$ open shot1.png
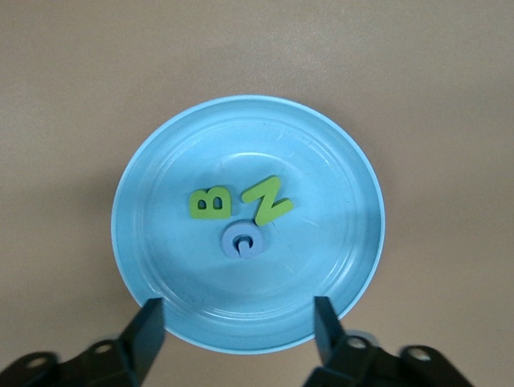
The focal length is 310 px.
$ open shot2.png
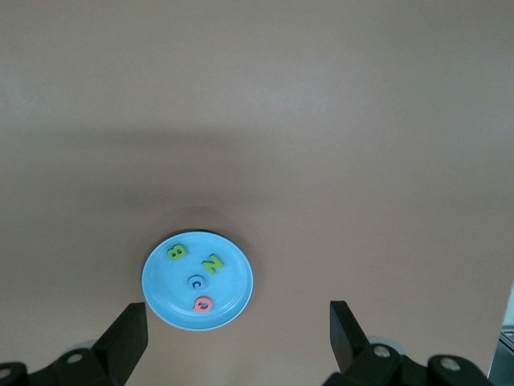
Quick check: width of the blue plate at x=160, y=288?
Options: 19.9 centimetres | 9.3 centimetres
19.9 centimetres

